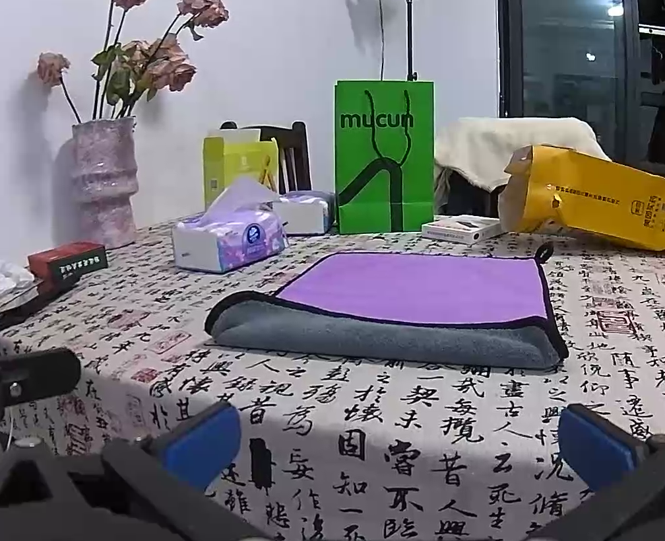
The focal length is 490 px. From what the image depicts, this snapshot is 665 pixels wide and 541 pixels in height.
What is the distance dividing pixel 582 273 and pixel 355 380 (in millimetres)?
379

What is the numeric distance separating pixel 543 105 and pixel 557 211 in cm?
178.4

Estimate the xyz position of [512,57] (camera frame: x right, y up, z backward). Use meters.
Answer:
(0.825, 1.028, -2.063)

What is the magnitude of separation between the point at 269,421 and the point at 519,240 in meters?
0.612

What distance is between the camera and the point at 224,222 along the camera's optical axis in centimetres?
64.4

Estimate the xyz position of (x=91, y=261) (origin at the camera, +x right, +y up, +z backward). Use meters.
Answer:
(-0.378, 0.017, -0.701)

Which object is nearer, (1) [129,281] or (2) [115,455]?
(2) [115,455]

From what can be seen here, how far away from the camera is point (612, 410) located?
270 mm

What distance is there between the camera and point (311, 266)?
665mm

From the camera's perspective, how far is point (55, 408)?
0.423m

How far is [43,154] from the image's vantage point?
0.800 metres

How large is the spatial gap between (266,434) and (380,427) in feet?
0.253

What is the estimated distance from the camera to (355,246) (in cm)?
77.0

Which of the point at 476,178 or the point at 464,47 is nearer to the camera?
the point at 476,178

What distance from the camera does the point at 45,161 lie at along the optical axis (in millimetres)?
810

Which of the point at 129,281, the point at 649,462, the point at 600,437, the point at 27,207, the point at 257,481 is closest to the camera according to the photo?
the point at 649,462

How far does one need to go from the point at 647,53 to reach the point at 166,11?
2.847 m

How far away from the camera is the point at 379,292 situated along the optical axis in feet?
1.731

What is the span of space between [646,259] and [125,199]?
0.907 m

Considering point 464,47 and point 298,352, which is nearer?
point 298,352

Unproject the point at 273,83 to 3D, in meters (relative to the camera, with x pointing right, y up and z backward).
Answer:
(-0.205, 0.605, -1.514)

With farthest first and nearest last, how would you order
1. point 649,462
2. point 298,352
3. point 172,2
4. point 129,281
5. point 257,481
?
point 172,2
point 129,281
point 298,352
point 257,481
point 649,462

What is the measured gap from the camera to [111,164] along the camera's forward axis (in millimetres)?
821
